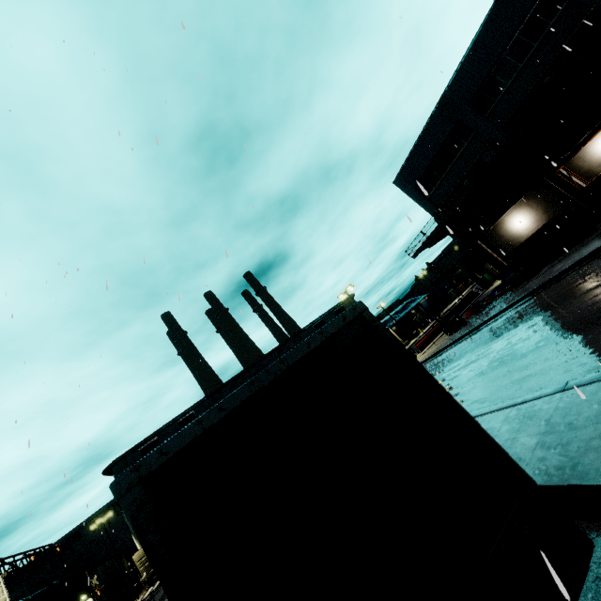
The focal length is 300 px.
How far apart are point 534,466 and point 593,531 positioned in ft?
3.51

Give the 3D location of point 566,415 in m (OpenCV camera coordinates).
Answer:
(4.76, 2.06, 5.38)

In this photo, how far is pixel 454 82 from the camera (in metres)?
24.2

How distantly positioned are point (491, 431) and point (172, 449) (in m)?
7.34

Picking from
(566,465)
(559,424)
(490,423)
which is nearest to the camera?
(566,465)

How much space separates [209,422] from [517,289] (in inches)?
969

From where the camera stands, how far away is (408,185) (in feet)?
102

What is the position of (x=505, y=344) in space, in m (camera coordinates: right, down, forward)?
(8.75, 1.86, 12.81)

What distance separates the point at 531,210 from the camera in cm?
2433

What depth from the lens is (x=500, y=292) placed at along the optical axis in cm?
2470

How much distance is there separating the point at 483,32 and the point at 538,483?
29420mm

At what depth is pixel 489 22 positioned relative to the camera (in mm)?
21094

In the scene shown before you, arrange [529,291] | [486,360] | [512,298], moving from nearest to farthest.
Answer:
[486,360], [529,291], [512,298]

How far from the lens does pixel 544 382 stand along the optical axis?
299 inches

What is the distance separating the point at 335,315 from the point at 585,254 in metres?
17.2

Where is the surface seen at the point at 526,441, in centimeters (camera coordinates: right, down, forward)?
(421, 264, 561)

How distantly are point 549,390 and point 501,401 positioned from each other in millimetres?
2243

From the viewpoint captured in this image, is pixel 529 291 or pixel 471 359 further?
pixel 529 291

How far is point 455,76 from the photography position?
24.0 metres

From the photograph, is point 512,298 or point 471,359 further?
point 512,298

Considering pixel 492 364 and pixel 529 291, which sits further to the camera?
pixel 529 291

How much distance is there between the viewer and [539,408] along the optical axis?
620 cm

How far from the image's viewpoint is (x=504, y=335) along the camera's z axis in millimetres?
14047
